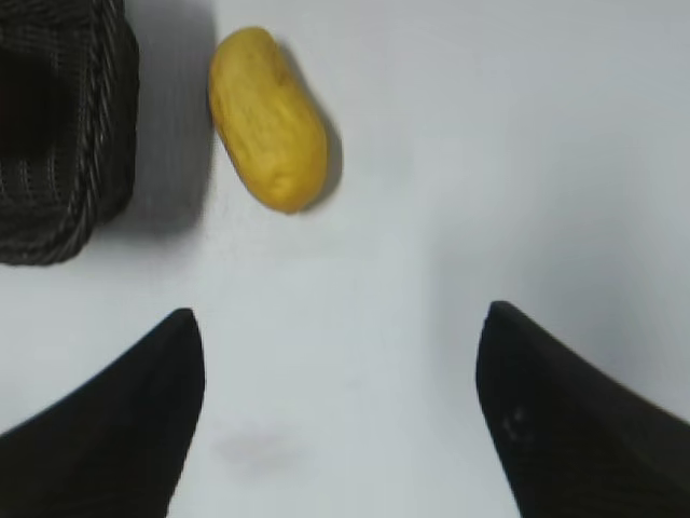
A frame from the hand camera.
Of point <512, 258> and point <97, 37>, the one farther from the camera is point <512, 258>.
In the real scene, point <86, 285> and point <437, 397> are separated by 29.2 centimeters, point to point.
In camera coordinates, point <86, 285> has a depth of 43.2 centimeters.
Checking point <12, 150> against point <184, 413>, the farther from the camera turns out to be point <12, 150>.
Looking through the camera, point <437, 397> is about 39.7 centimeters away.
